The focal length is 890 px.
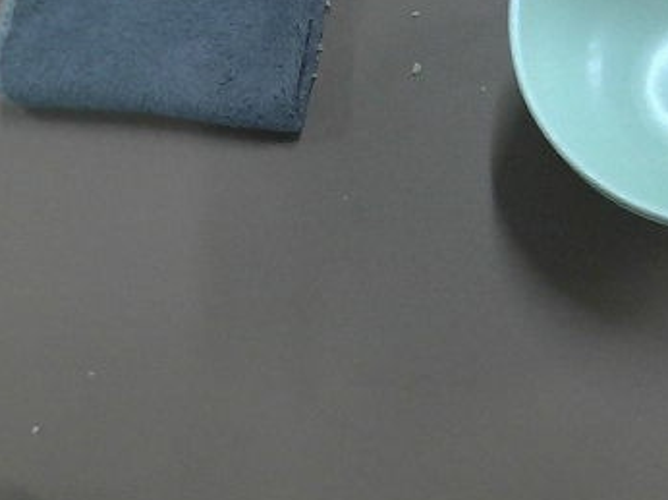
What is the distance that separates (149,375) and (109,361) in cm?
1.7

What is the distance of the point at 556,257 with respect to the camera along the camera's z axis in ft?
1.012

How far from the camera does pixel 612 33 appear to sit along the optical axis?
1.001 feet

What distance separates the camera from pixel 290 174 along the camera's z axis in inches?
13.36

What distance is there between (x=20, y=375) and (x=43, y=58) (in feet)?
0.390

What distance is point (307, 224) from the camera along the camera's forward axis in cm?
33.4

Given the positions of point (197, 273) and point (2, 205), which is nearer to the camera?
point (197, 273)

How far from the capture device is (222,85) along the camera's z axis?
33.9 centimetres

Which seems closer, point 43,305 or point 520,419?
point 520,419

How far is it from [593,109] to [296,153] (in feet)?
0.364

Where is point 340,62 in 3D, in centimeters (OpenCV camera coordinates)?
(0.3, -7.1, 34.4)

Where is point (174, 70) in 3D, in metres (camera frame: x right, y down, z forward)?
(-0.058, -0.066, 0.343)

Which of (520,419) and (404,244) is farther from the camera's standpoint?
(404,244)

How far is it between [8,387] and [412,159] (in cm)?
17.3

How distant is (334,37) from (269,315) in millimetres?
109

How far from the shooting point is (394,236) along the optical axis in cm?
32.5

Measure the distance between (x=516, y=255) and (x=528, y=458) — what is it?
71 mm

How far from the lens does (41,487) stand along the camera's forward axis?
337mm

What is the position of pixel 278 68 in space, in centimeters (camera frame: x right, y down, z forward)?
(-1.9, -6.6, 33.4)

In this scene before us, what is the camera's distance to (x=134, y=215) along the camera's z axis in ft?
1.152

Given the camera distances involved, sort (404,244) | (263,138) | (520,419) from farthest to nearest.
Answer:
(263,138)
(404,244)
(520,419)

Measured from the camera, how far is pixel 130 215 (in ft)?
1.153

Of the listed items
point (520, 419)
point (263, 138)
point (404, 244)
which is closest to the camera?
point (520, 419)
